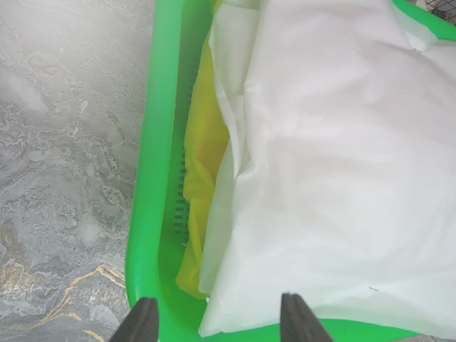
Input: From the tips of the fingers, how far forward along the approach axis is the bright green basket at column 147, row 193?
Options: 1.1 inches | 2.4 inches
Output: 2.4 inches
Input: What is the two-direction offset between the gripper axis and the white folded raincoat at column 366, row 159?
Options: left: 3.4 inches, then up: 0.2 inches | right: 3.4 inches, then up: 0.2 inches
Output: right: 3.4 inches, then up: 0.2 inches
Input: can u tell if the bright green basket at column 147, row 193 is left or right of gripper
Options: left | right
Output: left
